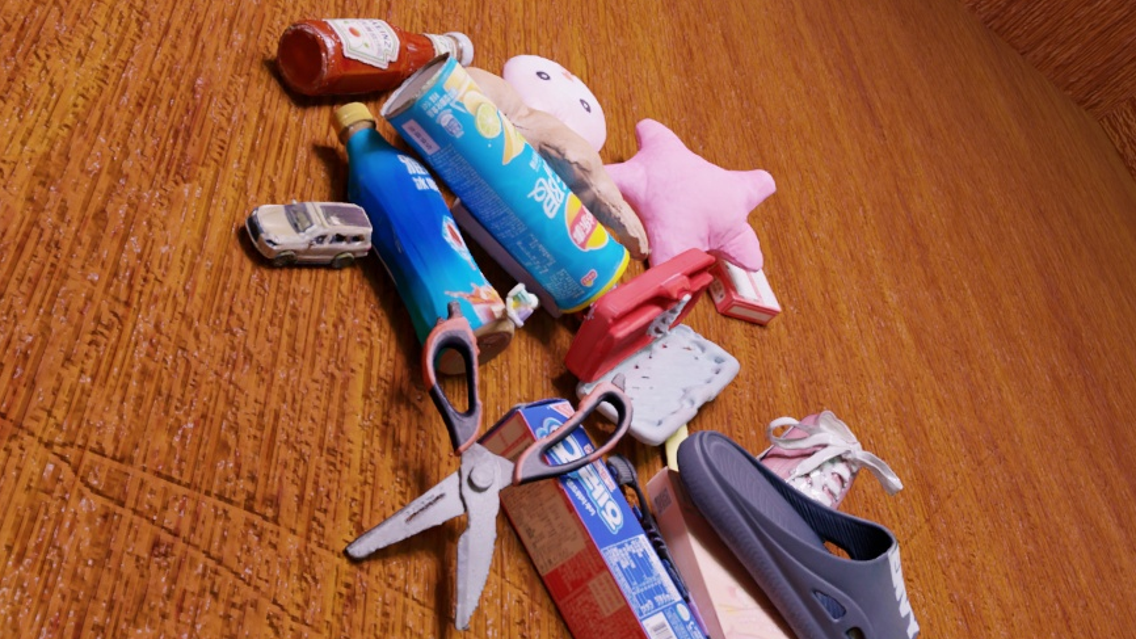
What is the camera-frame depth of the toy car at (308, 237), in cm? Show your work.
Opposite edges: (245, 230), (372, 230)
True size across the line of sight ≈ 8.7 cm
Size in the image = 372 - 245 = 127 px
Focal length ≈ 1200 px
Distance from the camera = focal length · true size / size in the image = 1200 · 8.7 / 127 = 82.2 cm
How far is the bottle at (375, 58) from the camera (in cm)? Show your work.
Opposite edges: (276, 60), (474, 51)
True size across the line of sight ≈ 16.4 cm
Size in the image = √((474 - 276)² + (60 - 51)²) = 198 px
Distance from the camera = focal length · true size / size in the image = 1200 · 16.4 / 198 = 99.4 cm
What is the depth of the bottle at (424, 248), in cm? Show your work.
Opposite edges: (337, 107), (486, 363)
True size across the line of sight ≈ 21.4 cm
Size in the image = √((486 - 337)² + (363 - 107)²) = 296 px
Distance from the camera = focal length · true size / size in the image = 1200 · 21.4 / 296 = 86.8 cm
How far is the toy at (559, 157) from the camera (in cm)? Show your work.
Opposite edges: (471, 66), (645, 259)
True size across the line of sight ≈ 21.6 cm
Size in the image = √((645 - 471)² + (259 - 66)²) = 260 px
Distance from the camera = focal length · true size / size in the image = 1200 · 21.6 / 260 = 99.7 cm
